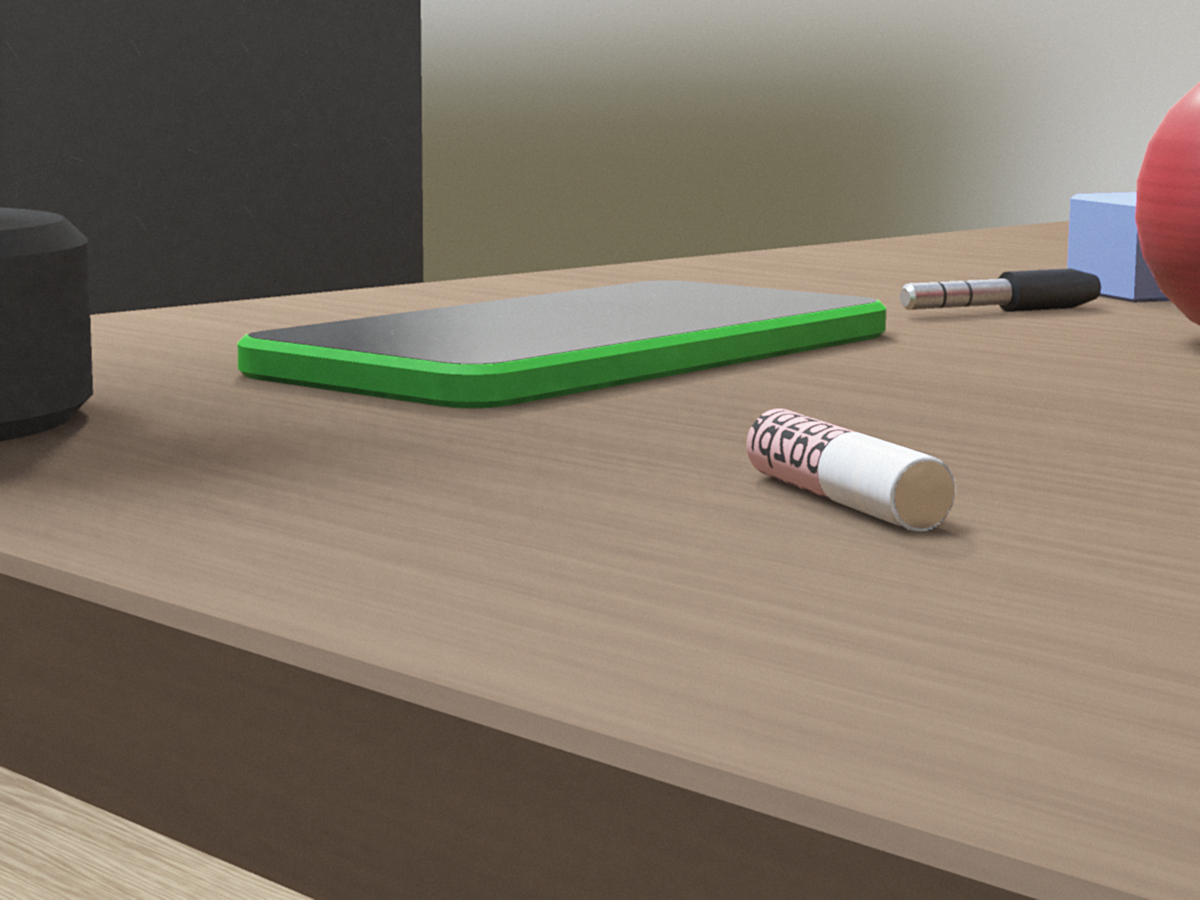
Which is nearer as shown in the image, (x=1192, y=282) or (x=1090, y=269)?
(x=1192, y=282)

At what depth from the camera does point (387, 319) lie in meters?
0.478

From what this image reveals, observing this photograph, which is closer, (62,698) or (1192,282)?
(62,698)

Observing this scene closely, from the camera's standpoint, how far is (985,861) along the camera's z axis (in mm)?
192

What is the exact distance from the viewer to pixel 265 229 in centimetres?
525.8

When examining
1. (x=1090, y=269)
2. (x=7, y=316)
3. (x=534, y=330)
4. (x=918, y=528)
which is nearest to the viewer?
(x=918, y=528)

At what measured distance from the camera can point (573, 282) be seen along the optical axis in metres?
0.627

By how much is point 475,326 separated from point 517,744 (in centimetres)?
24.4

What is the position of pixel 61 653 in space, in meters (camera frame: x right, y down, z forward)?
(-0.068, 0.026, 0.289)

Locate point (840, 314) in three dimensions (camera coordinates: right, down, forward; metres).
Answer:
(0.053, -0.030, 0.500)

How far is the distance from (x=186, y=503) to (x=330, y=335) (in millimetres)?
125

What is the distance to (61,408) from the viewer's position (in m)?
0.388

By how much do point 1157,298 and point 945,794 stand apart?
0.403m

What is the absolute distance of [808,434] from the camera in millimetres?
337

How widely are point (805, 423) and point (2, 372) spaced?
0.133m

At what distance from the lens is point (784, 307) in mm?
502

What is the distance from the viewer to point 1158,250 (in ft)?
1.605
